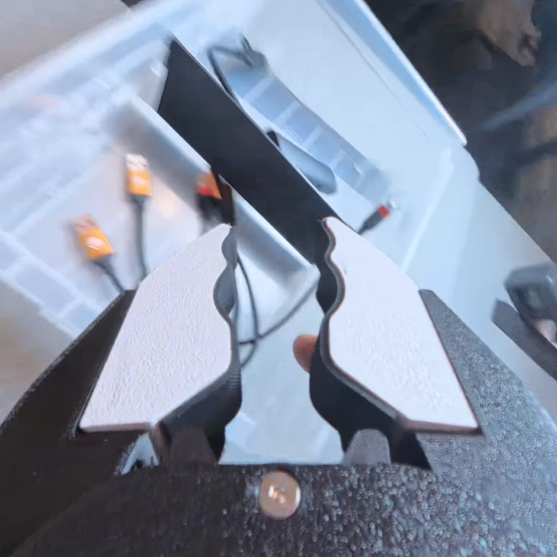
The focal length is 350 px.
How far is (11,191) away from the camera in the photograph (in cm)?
18.0

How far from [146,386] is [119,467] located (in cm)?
1.5

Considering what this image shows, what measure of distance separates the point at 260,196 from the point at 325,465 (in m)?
0.236

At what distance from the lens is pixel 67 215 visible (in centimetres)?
22.8

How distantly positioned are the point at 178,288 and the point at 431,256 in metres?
0.384

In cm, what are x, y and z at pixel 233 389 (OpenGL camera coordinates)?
(-0.9, -2.3, -7.5)

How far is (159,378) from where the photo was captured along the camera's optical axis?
0.237 feet

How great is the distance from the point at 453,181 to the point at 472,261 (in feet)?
0.368

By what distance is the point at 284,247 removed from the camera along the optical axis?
30.8 centimetres

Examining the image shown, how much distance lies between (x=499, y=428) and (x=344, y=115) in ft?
1.184

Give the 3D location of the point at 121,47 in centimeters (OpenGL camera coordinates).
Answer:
(-7.7, 11.5, -16.3)

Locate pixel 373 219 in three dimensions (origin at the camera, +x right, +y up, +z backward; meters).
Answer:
(0.066, 0.042, -0.237)

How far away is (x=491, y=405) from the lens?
2.66 inches

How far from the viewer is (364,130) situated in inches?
13.08

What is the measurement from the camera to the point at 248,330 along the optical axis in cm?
28.2

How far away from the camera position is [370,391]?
6.9cm

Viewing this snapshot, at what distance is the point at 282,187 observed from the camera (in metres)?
0.245
